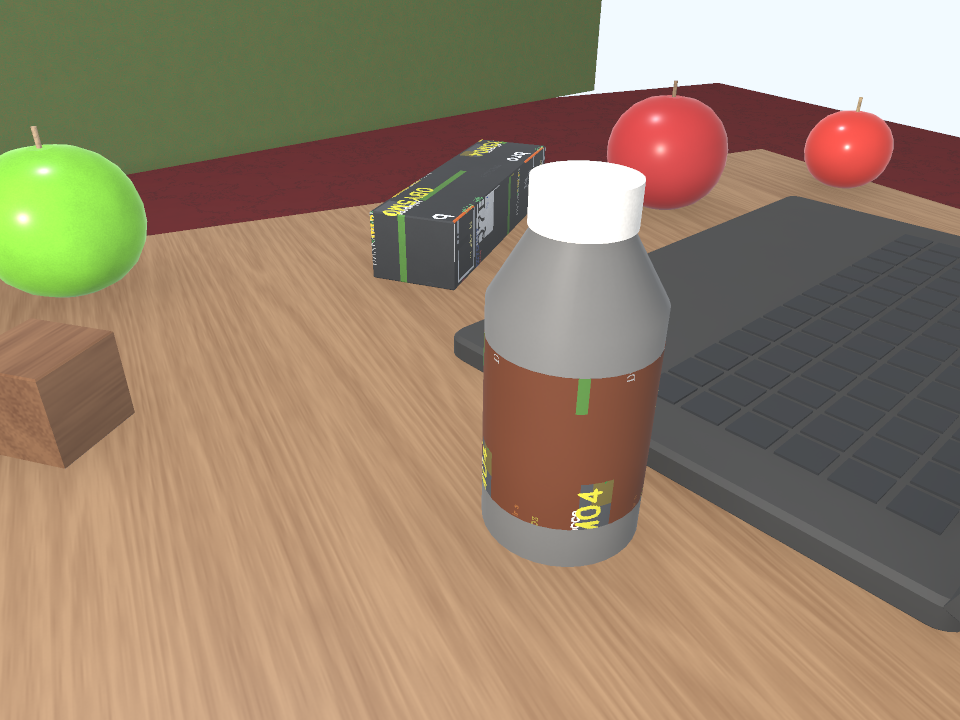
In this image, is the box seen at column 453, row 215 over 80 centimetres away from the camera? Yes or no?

no

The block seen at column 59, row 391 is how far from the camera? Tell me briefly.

25.4 centimetres from the camera.

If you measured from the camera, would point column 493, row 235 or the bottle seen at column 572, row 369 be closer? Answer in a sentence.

It looks like the bottle seen at column 572, row 369 is nearer.

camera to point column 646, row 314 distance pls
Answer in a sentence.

I'd say 19.1 centimetres.

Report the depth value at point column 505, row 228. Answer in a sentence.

That's 46.5 centimetres.

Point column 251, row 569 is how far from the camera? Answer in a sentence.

It's about 22.3 centimetres away.

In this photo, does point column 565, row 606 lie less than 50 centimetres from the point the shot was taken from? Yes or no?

yes

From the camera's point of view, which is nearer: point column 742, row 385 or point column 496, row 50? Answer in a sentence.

It's point column 742, row 385.

